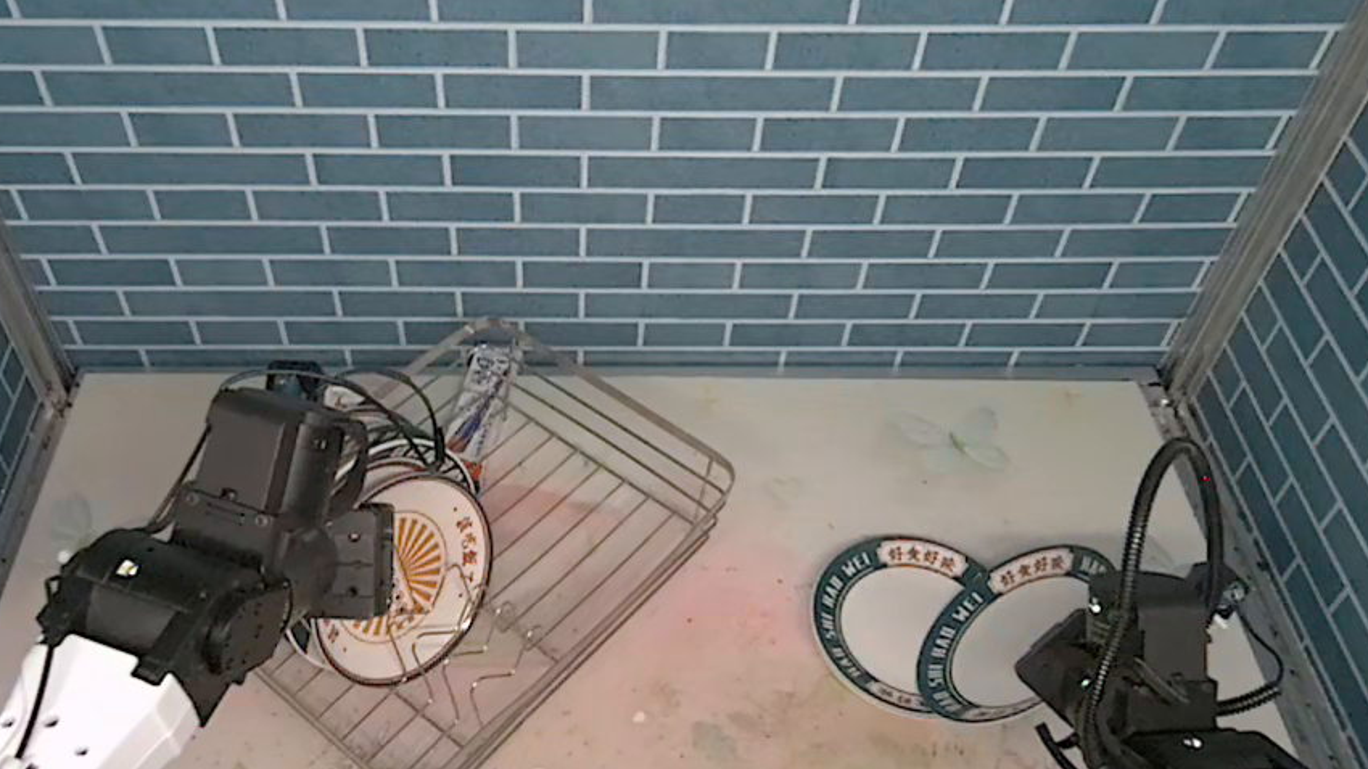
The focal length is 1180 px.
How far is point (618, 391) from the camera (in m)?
1.07
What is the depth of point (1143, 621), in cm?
67.2
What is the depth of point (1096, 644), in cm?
70.8
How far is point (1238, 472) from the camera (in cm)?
119.4
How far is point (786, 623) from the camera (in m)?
1.05
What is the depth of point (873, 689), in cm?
97.7
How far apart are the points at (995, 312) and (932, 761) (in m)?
0.50
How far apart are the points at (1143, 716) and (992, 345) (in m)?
0.65
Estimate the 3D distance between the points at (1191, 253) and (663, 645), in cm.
65.2
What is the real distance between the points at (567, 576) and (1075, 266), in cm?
59.8
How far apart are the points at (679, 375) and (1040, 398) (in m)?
0.37
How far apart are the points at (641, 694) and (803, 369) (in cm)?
44.8
